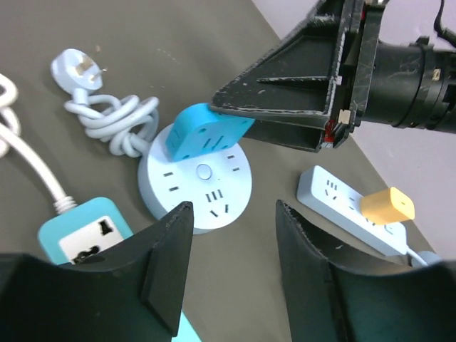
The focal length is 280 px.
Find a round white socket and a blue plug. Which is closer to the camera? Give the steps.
Round white socket: at (214, 181), depth ≈ 24.7 cm
Blue plug: at (201, 131), depth ≈ 20.1 cm
Comparison: 20.1 < 24.7
Closer: blue plug
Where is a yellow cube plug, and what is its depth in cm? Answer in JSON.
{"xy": [388, 206], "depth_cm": 31.2}
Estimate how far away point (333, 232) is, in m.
0.342
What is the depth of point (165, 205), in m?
0.216
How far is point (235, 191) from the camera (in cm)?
25.5
